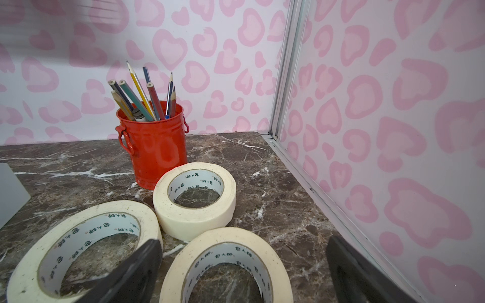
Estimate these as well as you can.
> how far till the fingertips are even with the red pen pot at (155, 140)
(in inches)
6.3
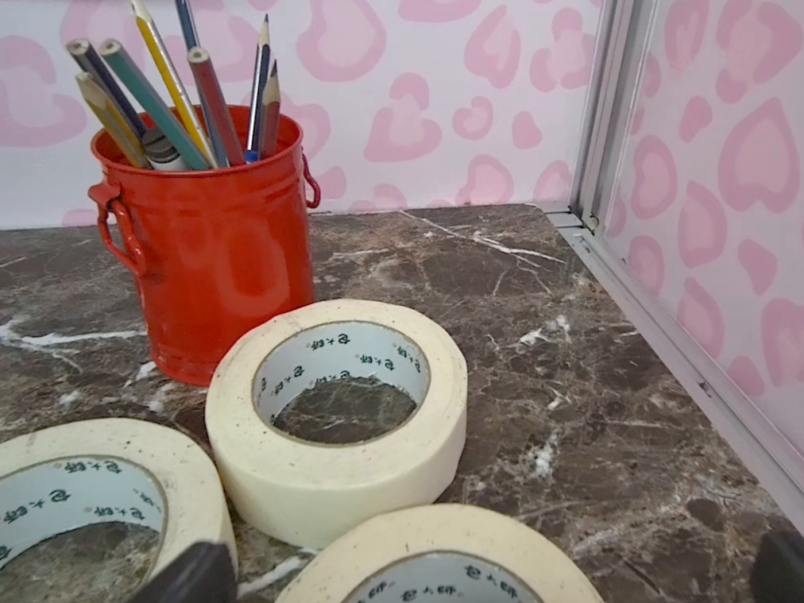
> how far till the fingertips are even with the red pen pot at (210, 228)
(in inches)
6.3
